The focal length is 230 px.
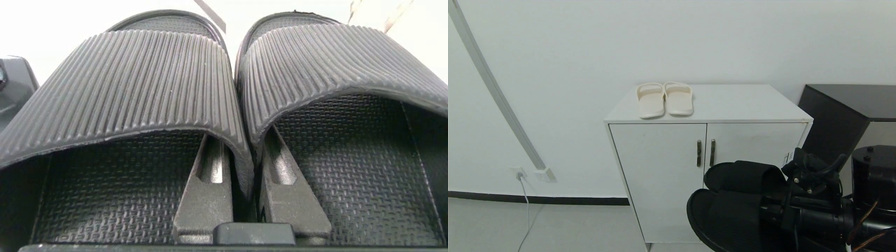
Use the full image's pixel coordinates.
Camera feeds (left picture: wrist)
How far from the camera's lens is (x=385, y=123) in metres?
0.130

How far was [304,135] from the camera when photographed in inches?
4.80
